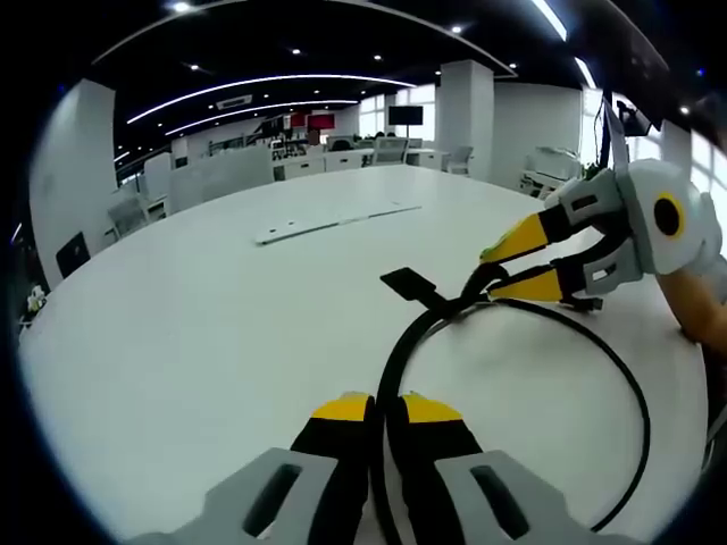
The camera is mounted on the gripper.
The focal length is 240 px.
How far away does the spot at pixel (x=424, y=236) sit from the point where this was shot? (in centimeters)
Depth: 31.4 centimeters.
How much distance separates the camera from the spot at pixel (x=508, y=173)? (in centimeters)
The spot at pixel (x=508, y=173) sits about 390.5 centimeters away.
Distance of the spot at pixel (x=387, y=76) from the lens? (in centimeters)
Close to 399.0 centimeters.
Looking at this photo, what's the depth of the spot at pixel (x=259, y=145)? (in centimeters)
75.6 centimeters, roughly.
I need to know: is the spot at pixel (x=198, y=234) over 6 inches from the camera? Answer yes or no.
Yes
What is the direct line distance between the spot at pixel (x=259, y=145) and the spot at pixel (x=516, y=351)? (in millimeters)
Estimated: 1024 millimeters.
